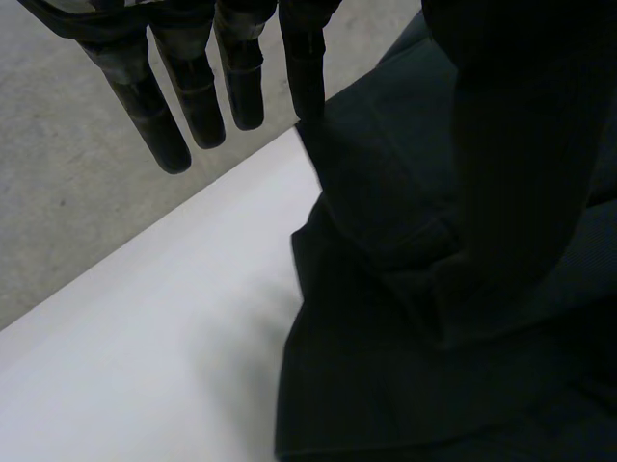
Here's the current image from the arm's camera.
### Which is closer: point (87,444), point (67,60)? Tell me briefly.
I'd say point (87,444).

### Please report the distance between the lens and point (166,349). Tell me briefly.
About 282 millimeters from the camera.

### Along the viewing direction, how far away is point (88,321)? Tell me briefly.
Around 397 millimeters.

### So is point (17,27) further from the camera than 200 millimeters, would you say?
Yes.

